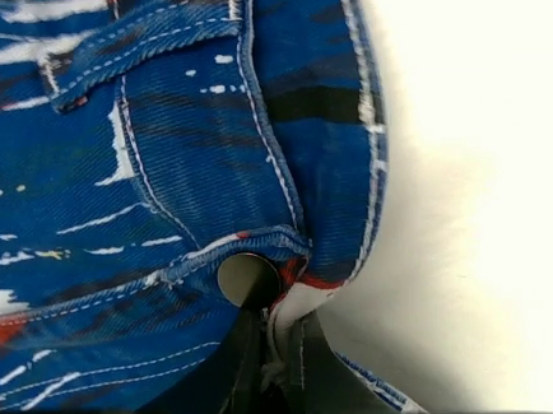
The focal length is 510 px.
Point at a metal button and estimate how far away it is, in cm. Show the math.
Location: (237, 277)
Endpoints: (218, 281), (279, 281)
Size in the image = 279 - 218 = 61 px
Actual size ≈ 1.8 cm
Distance from the camera = focal length * actual size / size in the image = 510 * 1.8 / 61 = 15.0 cm
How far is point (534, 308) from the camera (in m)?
0.166
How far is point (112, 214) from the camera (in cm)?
15.1
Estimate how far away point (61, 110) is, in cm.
14.4
